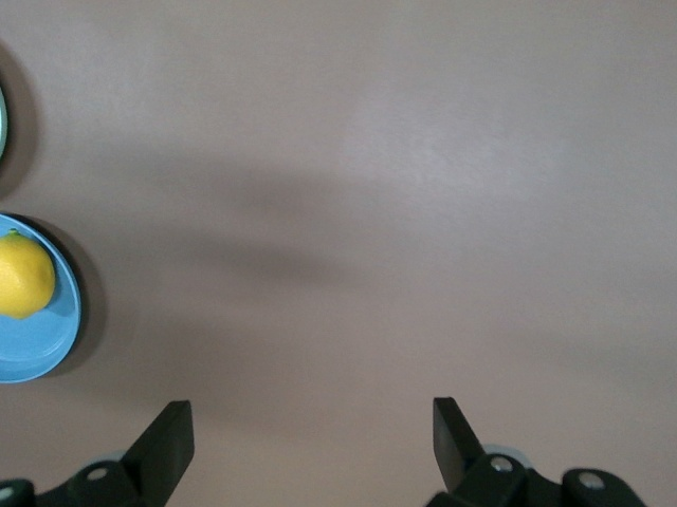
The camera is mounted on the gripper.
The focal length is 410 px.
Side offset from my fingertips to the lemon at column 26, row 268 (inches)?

That's 12.2 in left.

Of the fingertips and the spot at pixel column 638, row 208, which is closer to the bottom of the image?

The fingertips are closer to the bottom edge than the spot at pixel column 638, row 208.

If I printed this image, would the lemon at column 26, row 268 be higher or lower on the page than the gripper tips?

The lemon at column 26, row 268 is higher in the image.

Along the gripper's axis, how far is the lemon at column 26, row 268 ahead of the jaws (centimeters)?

25.8 cm in the pointing direction.

